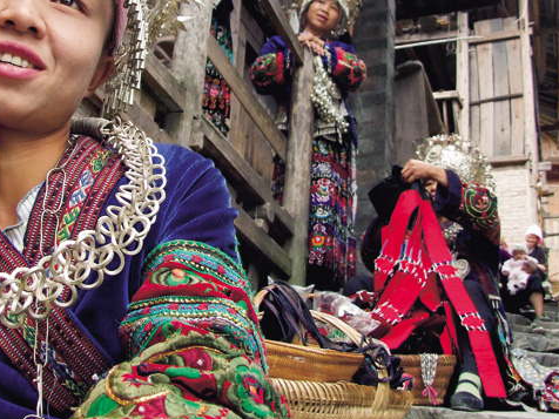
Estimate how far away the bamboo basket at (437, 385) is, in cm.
399.0
